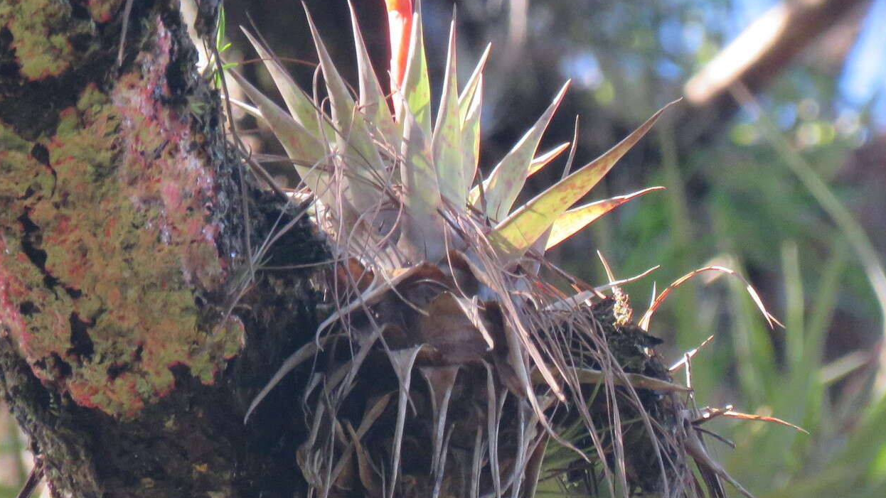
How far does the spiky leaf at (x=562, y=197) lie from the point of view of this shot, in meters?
0.585 meters.
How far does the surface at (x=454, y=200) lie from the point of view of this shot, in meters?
0.571 meters.
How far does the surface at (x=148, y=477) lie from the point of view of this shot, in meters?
0.554 meters.
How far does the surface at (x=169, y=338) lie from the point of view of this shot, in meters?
0.540 meters.
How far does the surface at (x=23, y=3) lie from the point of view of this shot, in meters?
0.503 meters.
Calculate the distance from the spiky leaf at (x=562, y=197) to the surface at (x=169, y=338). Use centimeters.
13.8 centimeters.
